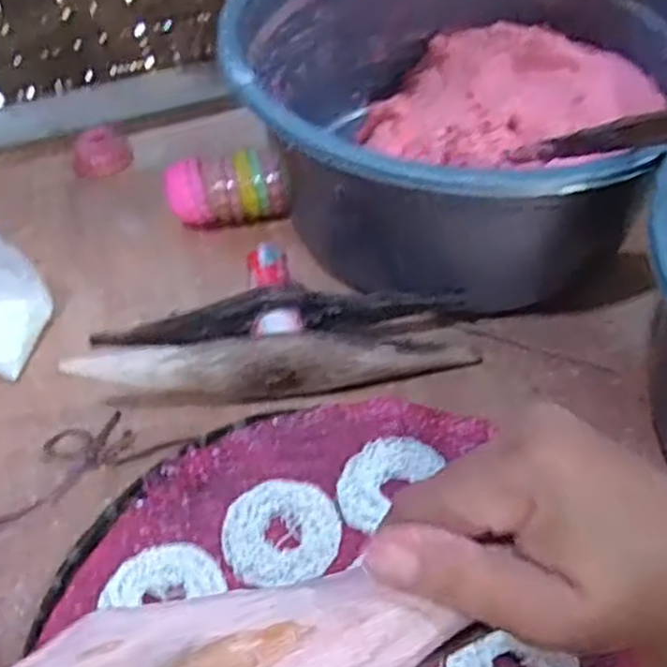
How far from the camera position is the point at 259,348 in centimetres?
56.4

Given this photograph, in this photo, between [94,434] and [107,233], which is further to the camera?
[107,233]

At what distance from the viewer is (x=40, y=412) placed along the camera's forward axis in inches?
23.78

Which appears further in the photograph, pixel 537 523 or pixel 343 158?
pixel 343 158

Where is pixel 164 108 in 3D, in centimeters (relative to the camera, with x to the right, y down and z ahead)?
(-20.5, -26.9, 97.1)

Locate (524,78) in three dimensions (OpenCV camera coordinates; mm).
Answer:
(186, -245, 768)

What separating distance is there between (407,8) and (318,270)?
30.6 cm

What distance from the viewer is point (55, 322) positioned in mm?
670

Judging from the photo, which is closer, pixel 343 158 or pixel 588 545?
pixel 588 545

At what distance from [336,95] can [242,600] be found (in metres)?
0.731

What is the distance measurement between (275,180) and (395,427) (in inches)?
12.05

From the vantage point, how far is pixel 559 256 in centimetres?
66.5

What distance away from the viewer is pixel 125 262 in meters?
0.728

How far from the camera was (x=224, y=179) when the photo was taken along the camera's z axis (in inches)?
28.94

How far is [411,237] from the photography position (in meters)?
0.647

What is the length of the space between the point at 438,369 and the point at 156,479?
24.0 cm

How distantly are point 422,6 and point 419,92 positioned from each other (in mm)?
106

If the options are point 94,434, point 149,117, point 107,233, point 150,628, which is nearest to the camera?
point 150,628

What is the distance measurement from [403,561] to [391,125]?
0.631 m

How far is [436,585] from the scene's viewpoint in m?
0.197

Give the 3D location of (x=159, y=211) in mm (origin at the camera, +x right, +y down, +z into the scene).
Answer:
(-171, -117, 775)

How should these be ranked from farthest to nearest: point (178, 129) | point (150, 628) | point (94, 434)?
point (178, 129) → point (94, 434) → point (150, 628)

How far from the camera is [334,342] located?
57.8cm
